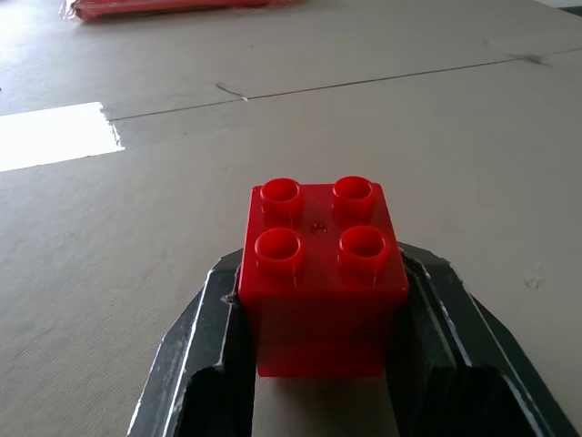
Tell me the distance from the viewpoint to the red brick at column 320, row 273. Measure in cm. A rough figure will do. 7cm.
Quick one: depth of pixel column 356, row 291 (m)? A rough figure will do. 0.06m.
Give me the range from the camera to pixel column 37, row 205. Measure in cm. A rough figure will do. 14cm.
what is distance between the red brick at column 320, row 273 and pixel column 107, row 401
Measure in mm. 62mm.
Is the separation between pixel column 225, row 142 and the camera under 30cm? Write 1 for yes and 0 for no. 1
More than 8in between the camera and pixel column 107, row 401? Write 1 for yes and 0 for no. 0
